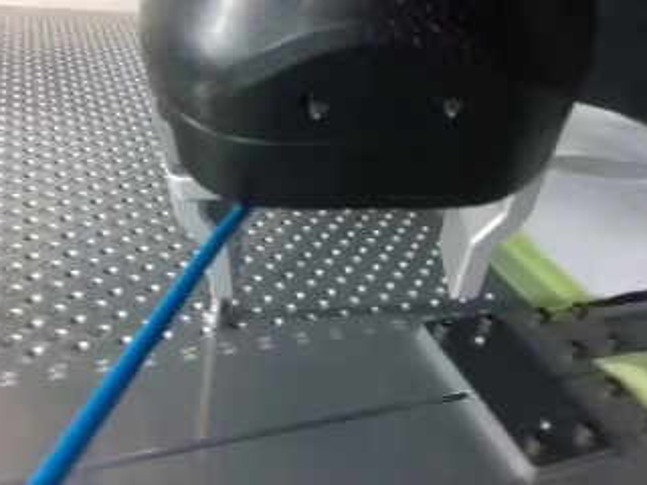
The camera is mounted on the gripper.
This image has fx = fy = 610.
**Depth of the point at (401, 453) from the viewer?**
10.6 inches.

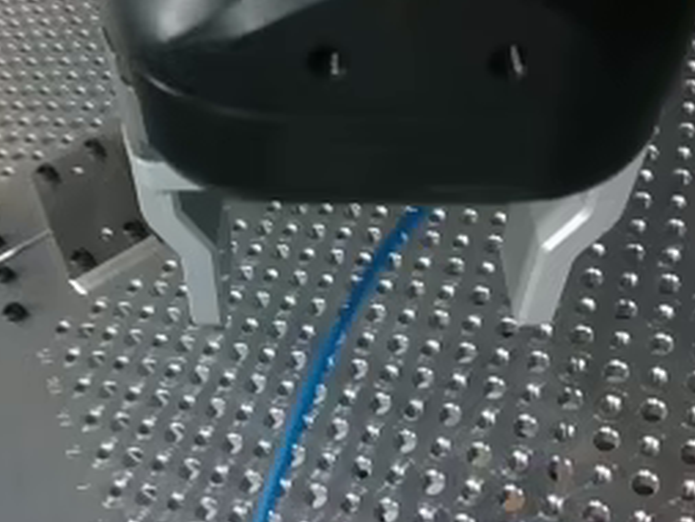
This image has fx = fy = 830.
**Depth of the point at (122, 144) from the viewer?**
18.7 inches.

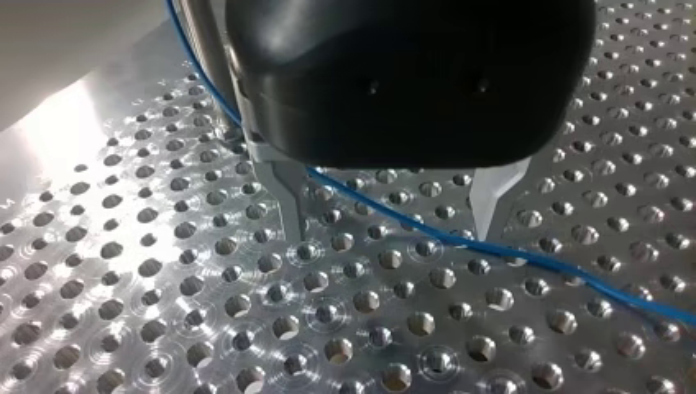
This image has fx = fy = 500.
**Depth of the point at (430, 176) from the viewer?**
8.3 inches.

